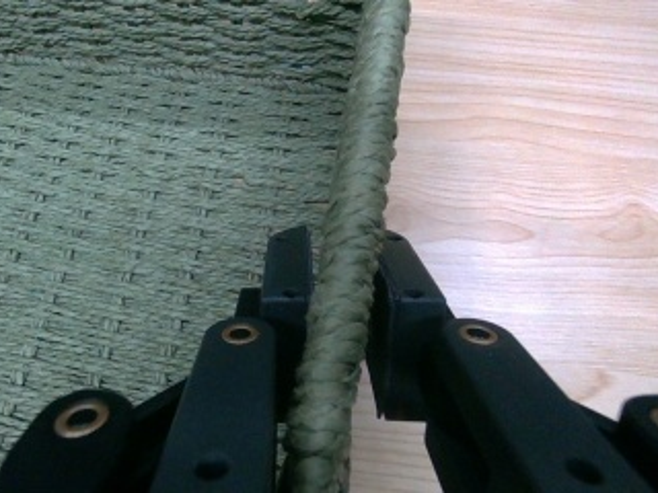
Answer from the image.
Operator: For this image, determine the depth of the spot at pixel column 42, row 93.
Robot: 214 mm
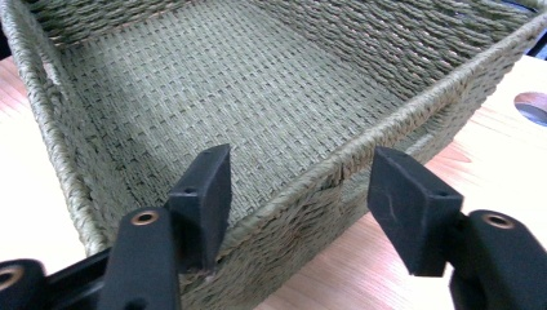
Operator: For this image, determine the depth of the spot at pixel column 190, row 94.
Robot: 287 mm
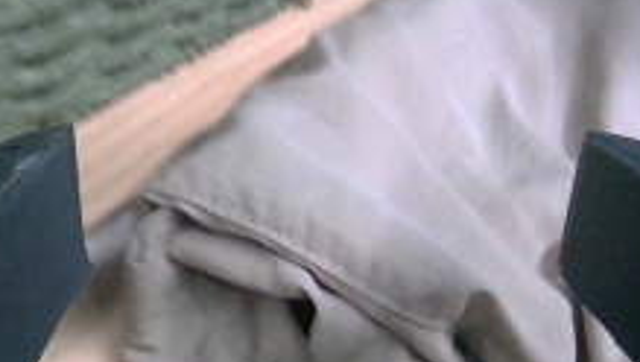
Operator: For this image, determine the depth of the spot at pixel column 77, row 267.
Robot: 97 mm
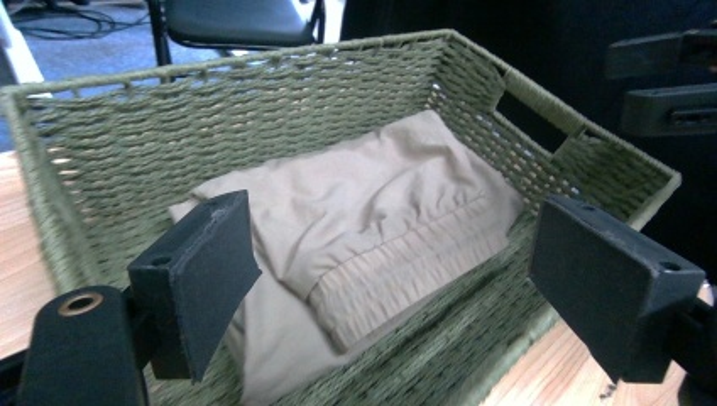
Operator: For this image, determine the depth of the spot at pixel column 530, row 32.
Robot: 1012 mm
